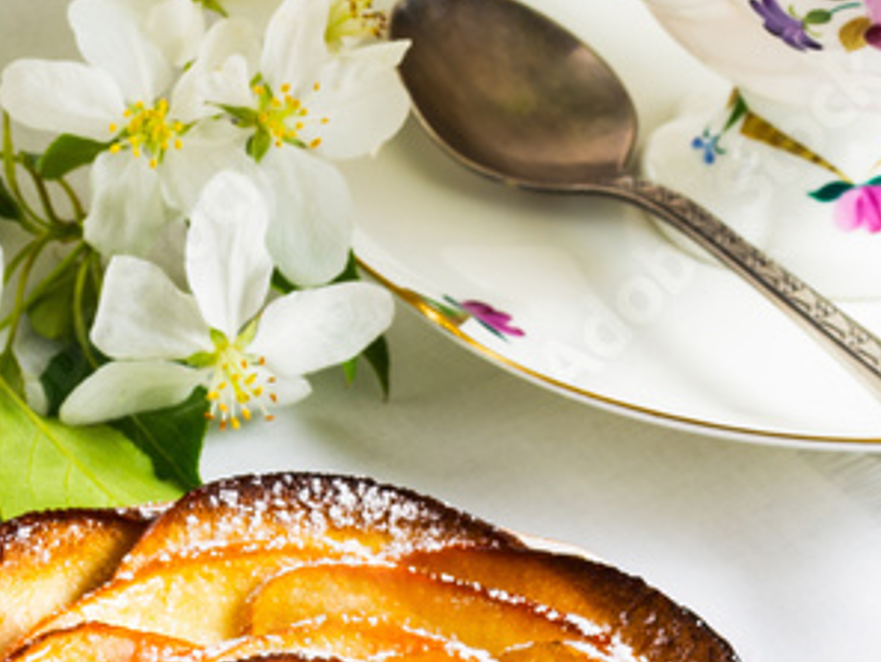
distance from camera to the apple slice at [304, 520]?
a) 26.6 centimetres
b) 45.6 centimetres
b
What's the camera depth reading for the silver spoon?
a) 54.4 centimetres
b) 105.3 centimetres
a
